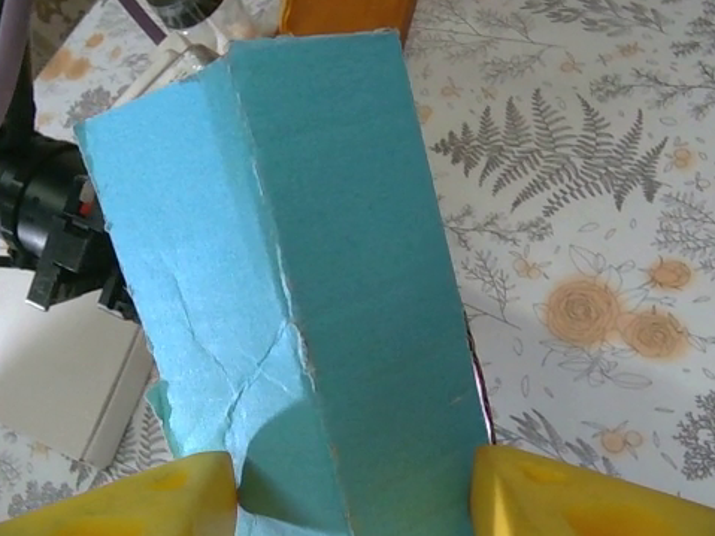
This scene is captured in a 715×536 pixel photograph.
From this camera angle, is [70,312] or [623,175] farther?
[70,312]

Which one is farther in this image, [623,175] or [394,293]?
[623,175]

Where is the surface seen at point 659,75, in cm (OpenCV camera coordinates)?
(21.0, -13.4, 40.3)

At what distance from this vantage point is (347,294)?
80 mm

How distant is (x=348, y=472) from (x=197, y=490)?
20 millimetres

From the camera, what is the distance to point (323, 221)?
0.254 feet

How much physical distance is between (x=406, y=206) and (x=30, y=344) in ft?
1.545

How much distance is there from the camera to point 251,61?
71 millimetres

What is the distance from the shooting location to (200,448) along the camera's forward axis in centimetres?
9.7

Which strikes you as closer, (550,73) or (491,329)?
(491,329)

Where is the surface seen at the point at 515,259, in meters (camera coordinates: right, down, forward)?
(0.105, -0.006, 0.389)

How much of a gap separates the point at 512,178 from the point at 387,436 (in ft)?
1.161

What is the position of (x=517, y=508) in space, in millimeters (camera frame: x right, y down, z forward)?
(20, 30, 73)

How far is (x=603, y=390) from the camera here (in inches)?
13.49

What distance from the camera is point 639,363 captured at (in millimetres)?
342

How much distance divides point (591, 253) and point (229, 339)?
336 mm

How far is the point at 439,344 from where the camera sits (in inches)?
3.46

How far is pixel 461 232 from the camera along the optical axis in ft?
1.339

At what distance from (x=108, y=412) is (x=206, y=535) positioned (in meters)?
0.384

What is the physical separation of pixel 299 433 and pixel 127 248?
3.8 centimetres

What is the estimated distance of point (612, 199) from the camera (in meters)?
0.383

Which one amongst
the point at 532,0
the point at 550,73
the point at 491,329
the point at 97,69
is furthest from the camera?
the point at 97,69

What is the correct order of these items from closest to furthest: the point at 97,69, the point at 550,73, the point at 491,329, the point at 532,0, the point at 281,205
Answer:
the point at 281,205
the point at 491,329
the point at 550,73
the point at 532,0
the point at 97,69
